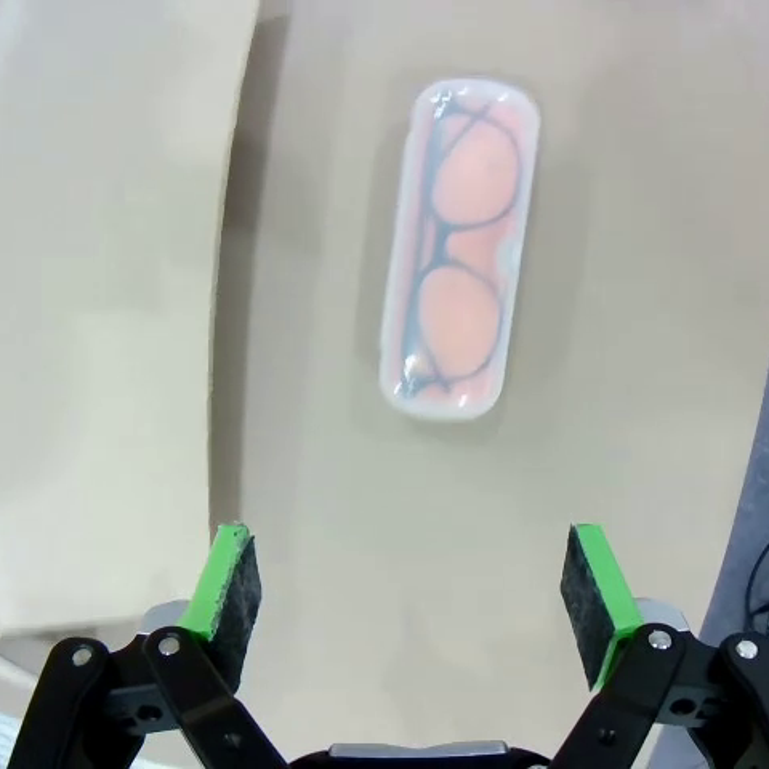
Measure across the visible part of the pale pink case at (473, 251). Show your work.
True size ≈ 6.5 cm
Opposite edges: (393, 240), (520, 258)
Size in the image = √((520 − 393)² + (258 − 240)²) = 128 px
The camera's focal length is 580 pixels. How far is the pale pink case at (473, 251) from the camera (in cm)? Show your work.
Distance from the camera = focal length × true size / size in the image = 580 × 6.5 / 128 = 29.5 cm
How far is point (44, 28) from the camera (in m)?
0.167
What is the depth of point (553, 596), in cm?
33.6
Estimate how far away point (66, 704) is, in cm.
6.9
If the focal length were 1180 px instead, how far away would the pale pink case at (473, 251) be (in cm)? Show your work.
Distance from the camera = focal length × true size / size in the image = 1180 × 6.5 / 128 = 59.9 cm
